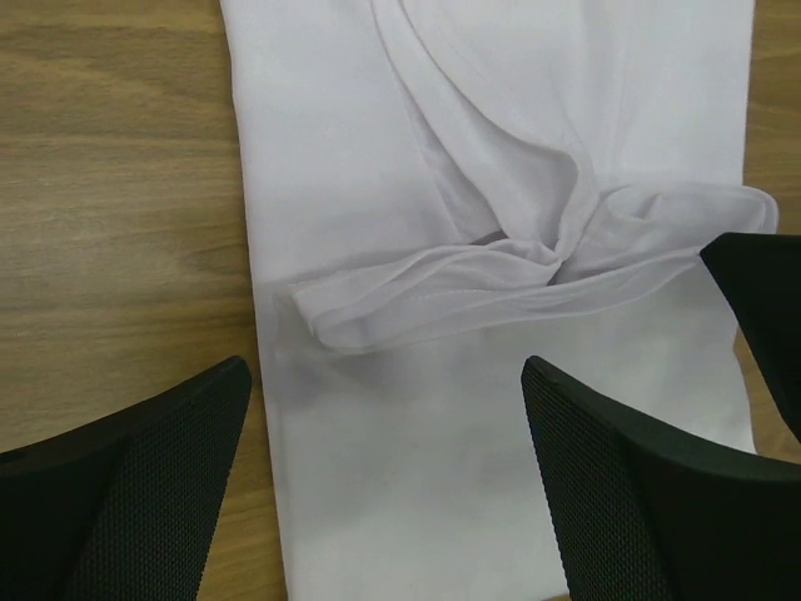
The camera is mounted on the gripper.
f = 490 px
Query: In which lateral direction, left or right, does the cloth located at (491, 184) sit relative to the gripper?
Result: Right
Query: How far forward of the tool tip is the cloth located at (491, 184), along the tool axis? Measure in centimetres. A rough figure will do.
Result: Approx. 10 centimeters
